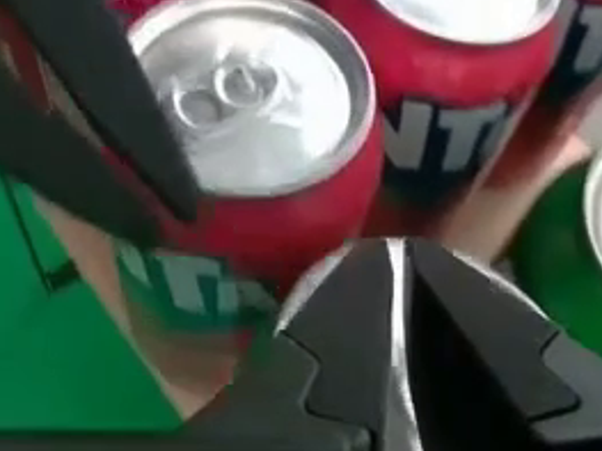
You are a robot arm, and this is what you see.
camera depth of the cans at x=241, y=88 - 15 cm
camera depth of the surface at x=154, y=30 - 16 cm
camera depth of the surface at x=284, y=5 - 16 cm
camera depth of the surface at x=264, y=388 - 7 cm
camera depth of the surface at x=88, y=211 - 8 cm
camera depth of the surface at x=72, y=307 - 41 cm
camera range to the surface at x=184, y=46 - 16 cm
